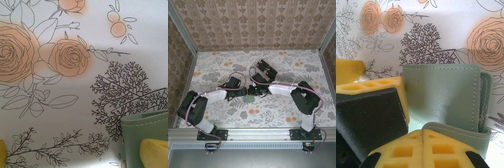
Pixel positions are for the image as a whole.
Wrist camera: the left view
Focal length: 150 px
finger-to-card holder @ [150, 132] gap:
0.047 meters
